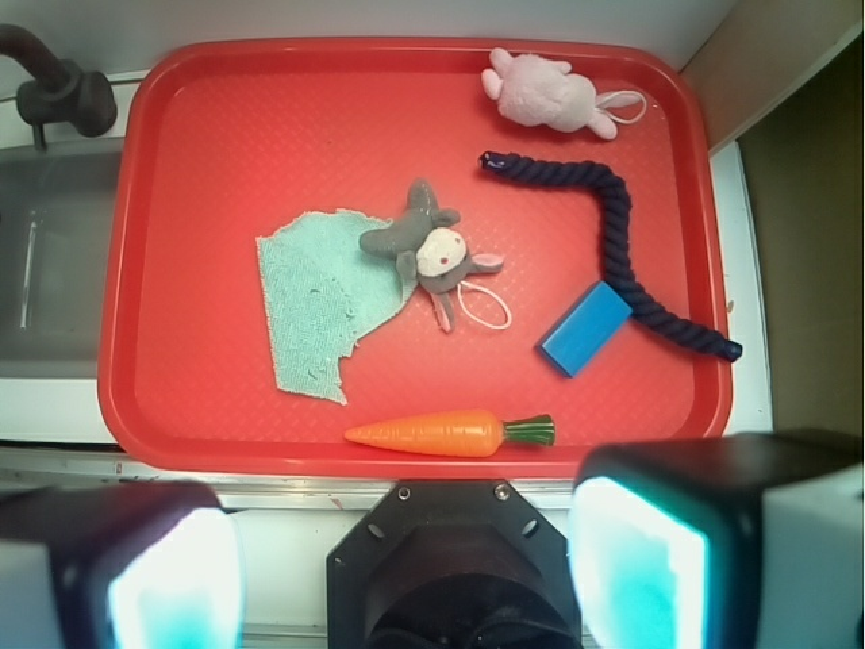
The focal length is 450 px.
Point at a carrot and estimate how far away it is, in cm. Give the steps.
Location: (446, 433)
Opposite edges: (345, 434), (556, 434)
Span in pixels = 556 - 345 = 211 px
True span ≈ 12.9 cm
Distance = focal length * true span / span in pixels = 450 * 12.9 / 211 = 27.5 cm
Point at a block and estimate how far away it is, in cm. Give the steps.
Location: (584, 329)
Opposite edges: (554, 364), (618, 295)
Span in pixels = sqrt((618 - 554)^2 + (364 - 295)^2) = 94 px
True span ≈ 6.3 cm
Distance = focal length * true span / span in pixels = 450 * 6.3 / 94 = 30.2 cm
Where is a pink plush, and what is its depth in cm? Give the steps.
Location: (548, 93)
Opposite edges: (555, 128), (570, 62)
Span in pixels = sqrt((570 - 555)^2 + (128 - 62)^2) = 68 px
True span ≈ 4.2 cm
Distance = focal length * true span / span in pixels = 450 * 4.2 / 68 = 27.8 cm
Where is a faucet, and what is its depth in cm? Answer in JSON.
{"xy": [60, 88], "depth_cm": 27.1}
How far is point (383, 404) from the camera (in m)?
0.29
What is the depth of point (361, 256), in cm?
29.7
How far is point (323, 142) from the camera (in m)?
0.31
